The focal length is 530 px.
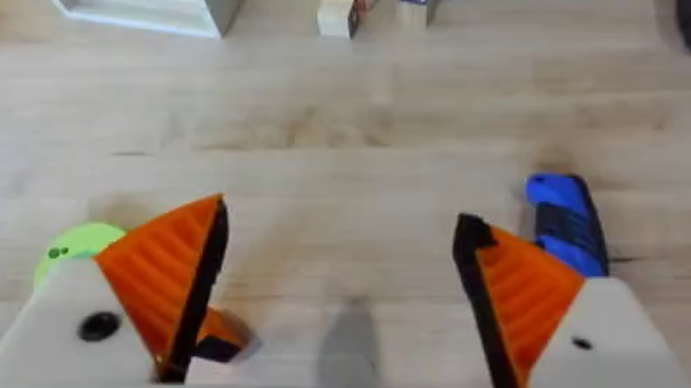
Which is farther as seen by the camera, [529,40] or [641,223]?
[529,40]

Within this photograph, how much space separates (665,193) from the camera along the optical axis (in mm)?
413

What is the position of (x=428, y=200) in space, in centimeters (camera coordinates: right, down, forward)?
(6.8, 0.5, 42.9)

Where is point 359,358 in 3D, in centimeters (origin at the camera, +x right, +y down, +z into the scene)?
(1.0, 12.1, 38.8)

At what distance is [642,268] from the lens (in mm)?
393

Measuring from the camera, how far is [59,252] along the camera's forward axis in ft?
1.387

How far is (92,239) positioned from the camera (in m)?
0.424

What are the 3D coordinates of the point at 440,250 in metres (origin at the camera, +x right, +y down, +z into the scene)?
(0.074, 0.044, 0.413)

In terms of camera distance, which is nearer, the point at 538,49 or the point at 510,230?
the point at 510,230

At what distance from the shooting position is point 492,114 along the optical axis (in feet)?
1.494

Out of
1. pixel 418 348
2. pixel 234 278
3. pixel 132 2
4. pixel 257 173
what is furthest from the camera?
pixel 132 2

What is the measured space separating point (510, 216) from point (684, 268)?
12.7 cm

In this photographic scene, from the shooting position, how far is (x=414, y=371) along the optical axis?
1.250 ft

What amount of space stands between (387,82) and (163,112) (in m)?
0.211

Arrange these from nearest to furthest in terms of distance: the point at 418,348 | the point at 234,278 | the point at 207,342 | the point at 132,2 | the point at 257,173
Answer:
the point at 207,342, the point at 418,348, the point at 234,278, the point at 257,173, the point at 132,2

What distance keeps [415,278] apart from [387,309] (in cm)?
3.3

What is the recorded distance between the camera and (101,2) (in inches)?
21.42

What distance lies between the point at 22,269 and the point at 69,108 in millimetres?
160

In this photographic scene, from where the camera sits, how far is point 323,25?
496mm

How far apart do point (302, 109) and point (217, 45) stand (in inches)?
4.72

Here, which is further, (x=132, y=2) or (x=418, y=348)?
(x=132, y=2)

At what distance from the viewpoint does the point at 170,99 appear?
0.494 m

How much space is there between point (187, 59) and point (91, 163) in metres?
0.135
